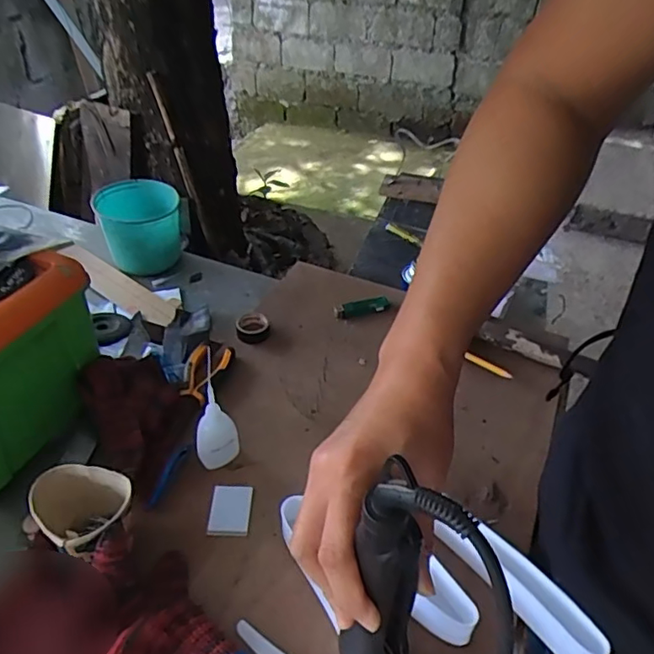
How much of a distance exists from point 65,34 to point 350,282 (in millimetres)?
1673

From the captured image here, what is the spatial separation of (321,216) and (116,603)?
210.7 cm

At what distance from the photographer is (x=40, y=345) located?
1.842 ft

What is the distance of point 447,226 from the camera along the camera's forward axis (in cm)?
38.8

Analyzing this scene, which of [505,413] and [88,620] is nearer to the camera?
[88,620]

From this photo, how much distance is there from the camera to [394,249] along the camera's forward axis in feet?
4.324

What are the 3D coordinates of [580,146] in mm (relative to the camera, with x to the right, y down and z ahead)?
(172, -123, 385)

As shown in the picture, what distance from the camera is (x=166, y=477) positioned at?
0.583 meters

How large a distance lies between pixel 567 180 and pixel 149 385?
0.476 meters

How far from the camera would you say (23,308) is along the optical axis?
20.91 inches

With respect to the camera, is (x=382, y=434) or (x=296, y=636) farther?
(x=296, y=636)

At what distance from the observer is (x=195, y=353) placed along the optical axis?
2.306 feet

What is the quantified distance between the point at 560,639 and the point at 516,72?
1.429 feet

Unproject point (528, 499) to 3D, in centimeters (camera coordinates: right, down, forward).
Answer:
(20.7, 17.8, 58.3)

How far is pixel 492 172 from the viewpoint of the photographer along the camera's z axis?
38.6cm

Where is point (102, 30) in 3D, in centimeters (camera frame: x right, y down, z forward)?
(-58.4, -77.0, 147.1)

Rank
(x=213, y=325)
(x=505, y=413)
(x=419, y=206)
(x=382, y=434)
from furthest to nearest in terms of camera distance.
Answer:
(x=419, y=206)
(x=213, y=325)
(x=505, y=413)
(x=382, y=434)

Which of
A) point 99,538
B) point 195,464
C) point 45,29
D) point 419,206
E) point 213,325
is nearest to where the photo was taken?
point 99,538

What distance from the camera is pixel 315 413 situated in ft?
2.191

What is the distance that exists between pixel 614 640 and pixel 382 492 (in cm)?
30.7

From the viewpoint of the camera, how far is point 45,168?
5.546 ft

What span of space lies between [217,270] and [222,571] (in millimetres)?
497

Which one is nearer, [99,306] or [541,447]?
[541,447]
